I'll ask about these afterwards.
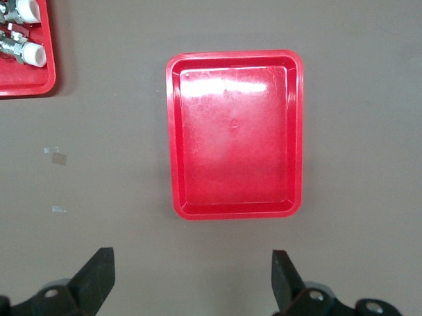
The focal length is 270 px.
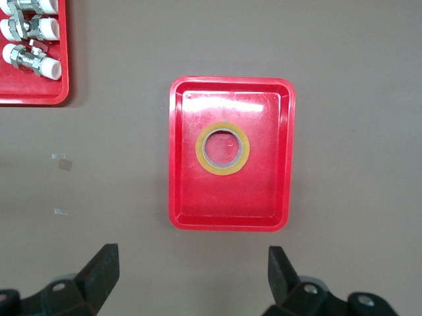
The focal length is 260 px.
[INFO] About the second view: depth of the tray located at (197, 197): 0.589m
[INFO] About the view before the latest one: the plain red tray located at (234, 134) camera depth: 0.559m
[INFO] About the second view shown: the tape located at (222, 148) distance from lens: 0.578m
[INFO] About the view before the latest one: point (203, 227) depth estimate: 0.594m
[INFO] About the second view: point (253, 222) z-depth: 0.578m
